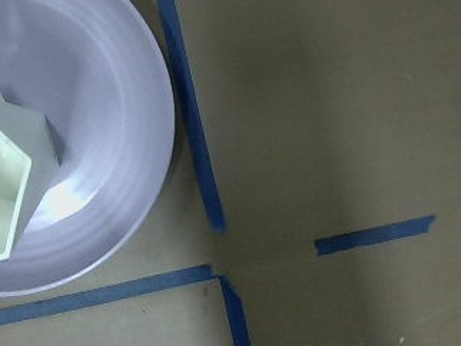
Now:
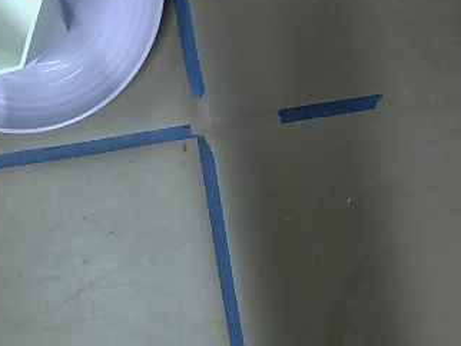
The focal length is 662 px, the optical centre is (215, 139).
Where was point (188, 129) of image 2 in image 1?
[208, 269]
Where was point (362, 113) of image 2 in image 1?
[413, 238]
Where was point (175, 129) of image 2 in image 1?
[193, 270]
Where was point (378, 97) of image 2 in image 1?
[430, 219]
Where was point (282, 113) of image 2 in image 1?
[319, 244]
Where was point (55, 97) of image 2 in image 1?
[48, 245]
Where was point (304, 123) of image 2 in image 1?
[345, 254]
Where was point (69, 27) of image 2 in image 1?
[61, 161]
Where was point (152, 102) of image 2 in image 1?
[164, 240]
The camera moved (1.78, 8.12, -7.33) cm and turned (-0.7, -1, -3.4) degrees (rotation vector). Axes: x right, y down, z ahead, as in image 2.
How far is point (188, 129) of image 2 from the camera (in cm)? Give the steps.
Match in image 1: (208, 269)
Lens distortion: small
With the camera's turn undone = (208, 269) rotated by (0.7, 1, 3.4) degrees = (212, 260)
Parallax in y = 260 − 129 = 131 px
Pixels from centre = 260 − 139 = 121 px
Depth = (focal length × move down − pixels from centre × move ahead) / parallax = (662 × 8.12 − 121 × (-7.33)) / 131 = (5375.44 − (-886.93)) / 131 = 6262.37 / 131 = 47.8 cm
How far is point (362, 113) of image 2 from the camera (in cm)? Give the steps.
Match in image 1: (413, 238)
Lens distortion: small
With the camera's turn undone = (413, 238) rotated by (0.7, 1, 3.4) degrees = (419, 242)
Parallax in y = 242 − 113 = 129 px
Pixels from centre = 242 − 139 = 103 px
Depth = (focal length × move down − pixels from centre × move ahead) / parallax = (662 × 8.12 − 103 × (-7.33)) / 129 = (5375.44 − (-754.99)) / 129 = 6130.43 / 129 = 47.5 cm
